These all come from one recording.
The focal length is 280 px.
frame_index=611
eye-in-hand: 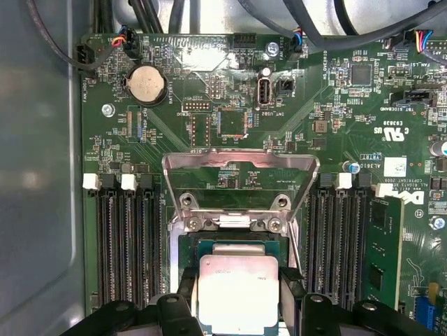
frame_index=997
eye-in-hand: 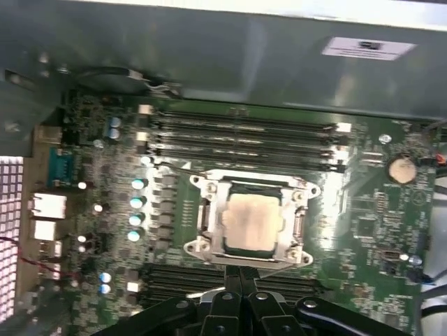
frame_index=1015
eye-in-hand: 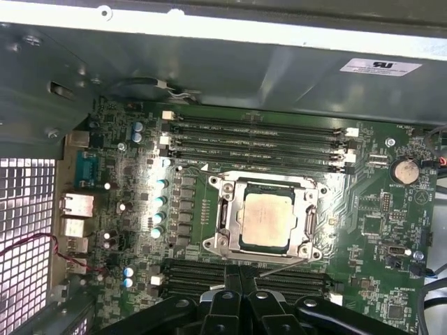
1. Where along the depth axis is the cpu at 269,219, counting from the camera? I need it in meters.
~0.233 m
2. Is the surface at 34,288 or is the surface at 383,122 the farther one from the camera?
the surface at 383,122
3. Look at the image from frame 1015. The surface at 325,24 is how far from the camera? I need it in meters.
~0.087 m
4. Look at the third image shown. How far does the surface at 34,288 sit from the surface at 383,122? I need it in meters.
~0.304 m
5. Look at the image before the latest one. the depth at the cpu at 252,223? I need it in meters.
~0.218 m
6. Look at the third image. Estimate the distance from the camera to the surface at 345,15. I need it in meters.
~0.087 m
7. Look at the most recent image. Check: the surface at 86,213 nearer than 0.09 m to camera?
no
